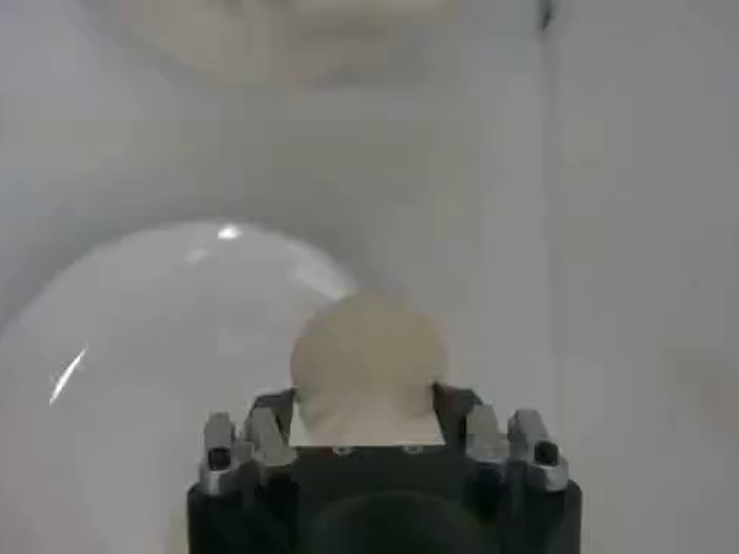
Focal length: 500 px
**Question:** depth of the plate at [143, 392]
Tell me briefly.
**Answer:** In camera coordinates, the plate at [143, 392] has a depth of 34.9cm.

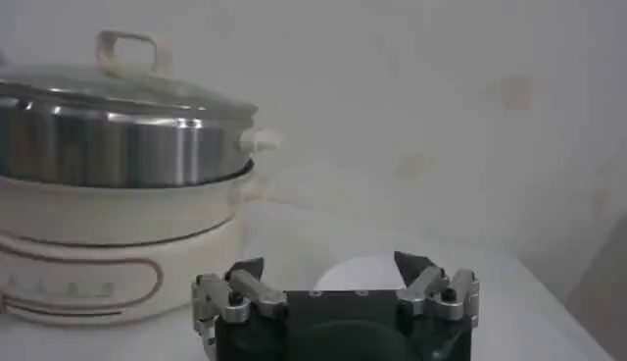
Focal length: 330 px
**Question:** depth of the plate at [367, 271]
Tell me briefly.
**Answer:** In camera coordinates, the plate at [367, 271] has a depth of 47.6cm.

